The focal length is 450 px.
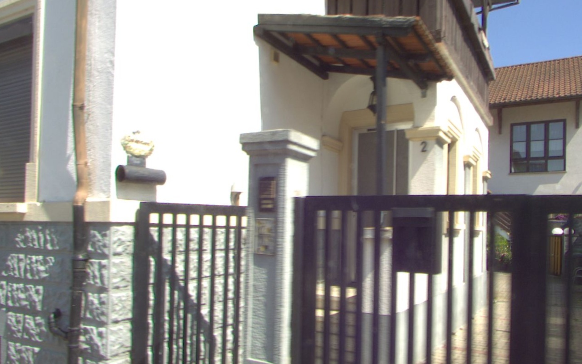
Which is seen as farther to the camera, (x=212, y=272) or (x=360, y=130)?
(x=360, y=130)

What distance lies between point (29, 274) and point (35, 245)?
0.80ft

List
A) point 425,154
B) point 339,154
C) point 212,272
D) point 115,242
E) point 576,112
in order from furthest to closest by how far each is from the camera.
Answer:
point 576,112, point 339,154, point 425,154, point 212,272, point 115,242

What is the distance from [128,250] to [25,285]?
1.07 m

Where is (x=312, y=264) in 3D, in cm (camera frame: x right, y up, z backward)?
(13, -47, -260)

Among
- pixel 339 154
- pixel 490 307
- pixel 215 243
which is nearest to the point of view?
pixel 215 243

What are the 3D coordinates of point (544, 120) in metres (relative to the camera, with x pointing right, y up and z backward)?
(11.12, 2.58, -19.27)

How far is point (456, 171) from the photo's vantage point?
676 centimetres

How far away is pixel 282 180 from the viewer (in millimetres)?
2563

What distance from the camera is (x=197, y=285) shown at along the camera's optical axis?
390cm

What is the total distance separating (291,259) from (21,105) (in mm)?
3131

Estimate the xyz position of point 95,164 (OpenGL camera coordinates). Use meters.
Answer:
(-1.46, 0.12, -3.46)

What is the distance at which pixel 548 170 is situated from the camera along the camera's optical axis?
19.1 meters

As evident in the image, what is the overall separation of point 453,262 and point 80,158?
8.88ft

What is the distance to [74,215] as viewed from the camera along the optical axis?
3.43m

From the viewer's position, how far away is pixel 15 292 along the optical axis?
375cm

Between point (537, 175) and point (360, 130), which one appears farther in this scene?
point (537, 175)

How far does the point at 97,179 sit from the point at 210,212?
85 centimetres

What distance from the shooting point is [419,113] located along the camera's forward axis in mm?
5500

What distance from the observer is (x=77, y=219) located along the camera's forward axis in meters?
3.29

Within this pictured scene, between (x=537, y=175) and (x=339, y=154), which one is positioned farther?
(x=537, y=175)

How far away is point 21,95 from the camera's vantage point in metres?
4.22

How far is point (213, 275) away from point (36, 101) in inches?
79.1
